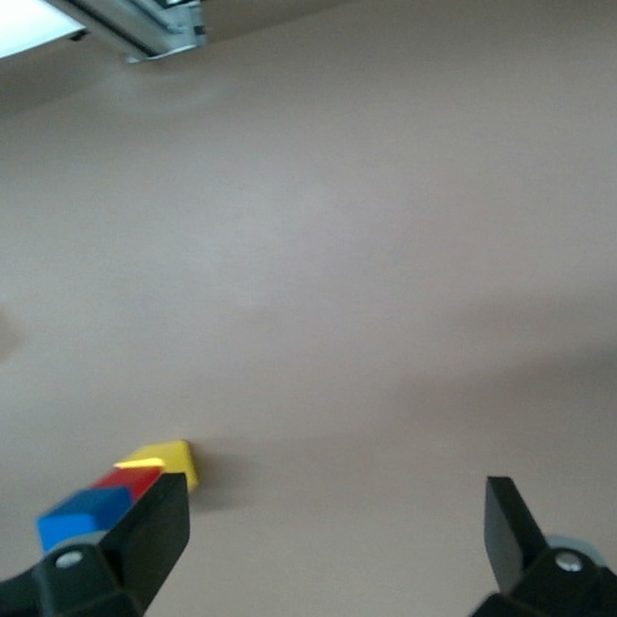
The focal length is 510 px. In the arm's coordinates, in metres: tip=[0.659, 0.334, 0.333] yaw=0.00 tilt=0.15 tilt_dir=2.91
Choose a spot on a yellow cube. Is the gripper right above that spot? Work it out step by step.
Yellow cube: at (170, 458)
Where the gripper would land: (412, 338)
Error right in the image ≈ -0.240 m
Error up in the image ≈ -0.117 m
Image right, in the arm's axes = (cos(yaw), sin(yaw)) = (cos(0.00), sin(0.00)) = (1.000, 0.000)
Image up, in the arm's axes = (-sin(yaw), cos(yaw)) = (0.000, 1.000)
Move = error right · image right + error up · image up = -0.240 · (1.000, 0.000) + (-0.117) · (0.000, 1.000) = (-0.240, -0.117) m
New position = tip + move = (0.659, 0.334) + (-0.240, -0.117) = (0.419, 0.217) m
Distance to move = √((-0.240)² + (-0.117)²) = 0.267 m
Lined up (within 0.02 m)? 0.267 ≥ 0.02, so no
